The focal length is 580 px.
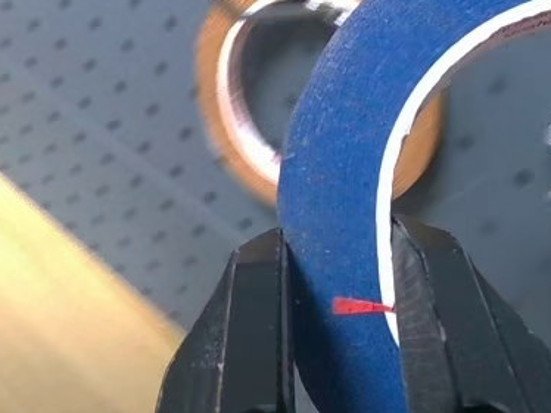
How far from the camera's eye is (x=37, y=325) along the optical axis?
33.0cm

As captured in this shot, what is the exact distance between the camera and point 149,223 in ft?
1.067

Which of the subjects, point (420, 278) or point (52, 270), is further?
point (52, 270)

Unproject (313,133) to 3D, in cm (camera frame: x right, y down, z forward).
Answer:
(0.7, -1.3, 10.1)

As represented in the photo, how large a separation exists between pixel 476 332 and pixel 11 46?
334mm

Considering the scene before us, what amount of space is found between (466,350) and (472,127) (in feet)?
0.482

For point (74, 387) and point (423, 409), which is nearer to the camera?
point (423, 409)

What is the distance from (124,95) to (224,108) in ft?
0.252

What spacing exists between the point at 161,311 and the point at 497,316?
30.1 cm

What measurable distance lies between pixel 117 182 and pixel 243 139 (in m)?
0.113

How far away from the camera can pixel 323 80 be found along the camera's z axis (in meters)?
0.102

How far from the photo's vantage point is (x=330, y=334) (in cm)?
9.3

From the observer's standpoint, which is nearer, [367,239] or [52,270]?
[367,239]

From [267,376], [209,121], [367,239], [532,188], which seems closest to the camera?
[267,376]

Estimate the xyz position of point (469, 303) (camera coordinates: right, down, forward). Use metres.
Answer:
(0.024, 0.012, 0.073)

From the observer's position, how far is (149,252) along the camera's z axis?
1.103 ft

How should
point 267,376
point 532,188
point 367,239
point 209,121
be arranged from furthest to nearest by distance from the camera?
point 209,121, point 532,188, point 367,239, point 267,376

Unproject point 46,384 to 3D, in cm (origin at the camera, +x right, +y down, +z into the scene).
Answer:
(-11.9, 9.2, 30.7)

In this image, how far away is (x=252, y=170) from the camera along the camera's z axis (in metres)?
0.242

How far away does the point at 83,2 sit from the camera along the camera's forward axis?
0.282m

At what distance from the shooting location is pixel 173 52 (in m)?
0.261

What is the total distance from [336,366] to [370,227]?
0.075 feet

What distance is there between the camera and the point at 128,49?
0.277 metres
